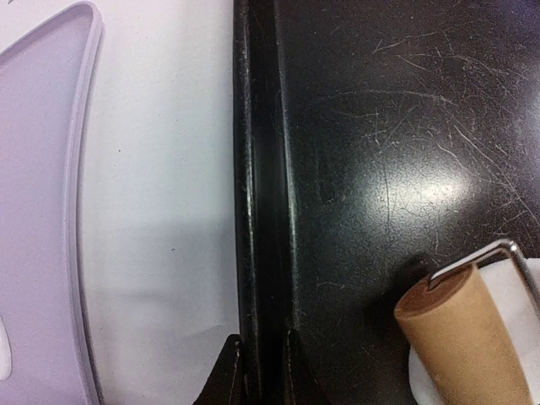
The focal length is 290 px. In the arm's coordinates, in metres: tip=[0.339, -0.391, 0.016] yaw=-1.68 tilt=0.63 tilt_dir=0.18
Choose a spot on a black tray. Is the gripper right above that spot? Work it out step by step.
Black tray: at (386, 116)
Where the gripper would land: (260, 346)
Error right in the picture: about 0.048 m
Error up in the picture: about 0.085 m
Picture right, in the arm's axes = (cos(yaw), sin(yaw)) = (cos(-1.68), sin(-1.68)) = (-0.109, -0.994)
Picture up, in the arm's axes = (-sin(yaw), cos(yaw)) = (0.994, -0.109)
Move = error right * picture right + error up * picture up = 0.048 * (-0.109, -0.994) + 0.085 * (0.994, -0.109) = (0.079, -0.057) m
Goal = tip + move = (0.339, -0.391) + (0.079, -0.057) = (0.418, -0.448) m
Length of the move = sqrt(0.079^2 + (-0.057)^2) = 0.097 m
Lined up (within 0.02 m)? 0.097 >= 0.02, so no
